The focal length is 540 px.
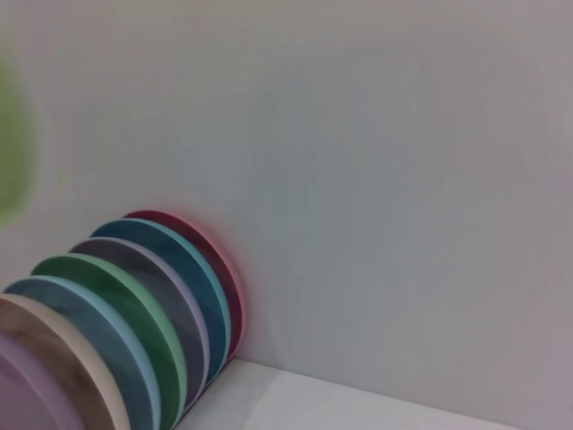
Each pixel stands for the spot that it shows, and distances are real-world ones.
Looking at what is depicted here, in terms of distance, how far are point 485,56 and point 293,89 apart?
149 mm

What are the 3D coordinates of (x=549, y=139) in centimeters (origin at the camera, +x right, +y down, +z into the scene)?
(17.5, -5.2, 37.2)

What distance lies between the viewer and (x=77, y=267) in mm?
470

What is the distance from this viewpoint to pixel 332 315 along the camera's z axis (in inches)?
20.83

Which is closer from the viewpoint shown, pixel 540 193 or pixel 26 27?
pixel 540 193

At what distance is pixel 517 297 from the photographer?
0.430 meters

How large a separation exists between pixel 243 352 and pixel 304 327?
0.104 metres

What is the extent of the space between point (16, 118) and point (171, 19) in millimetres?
269

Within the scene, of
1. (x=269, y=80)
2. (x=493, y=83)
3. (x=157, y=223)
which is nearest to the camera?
(x=493, y=83)

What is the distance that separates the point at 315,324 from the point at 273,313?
4.9cm

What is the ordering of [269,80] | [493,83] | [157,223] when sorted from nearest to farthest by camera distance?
1. [493,83]
2. [269,80]
3. [157,223]

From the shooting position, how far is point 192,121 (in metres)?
0.506

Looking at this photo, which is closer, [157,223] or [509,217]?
[509,217]

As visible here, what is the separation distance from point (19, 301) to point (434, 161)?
33.2 cm

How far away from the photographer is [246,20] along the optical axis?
43.8 centimetres

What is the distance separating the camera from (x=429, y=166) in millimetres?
418

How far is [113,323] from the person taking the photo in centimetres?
42.9

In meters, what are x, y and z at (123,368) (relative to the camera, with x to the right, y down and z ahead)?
(-0.134, 0.121, 0.433)

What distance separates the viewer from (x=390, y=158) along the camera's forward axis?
0.429m

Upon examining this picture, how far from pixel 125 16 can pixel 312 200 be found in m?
0.237

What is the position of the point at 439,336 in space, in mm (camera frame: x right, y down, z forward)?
(129, 106, 479)

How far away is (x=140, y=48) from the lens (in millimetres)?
501

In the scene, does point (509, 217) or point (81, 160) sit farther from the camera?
point (81, 160)
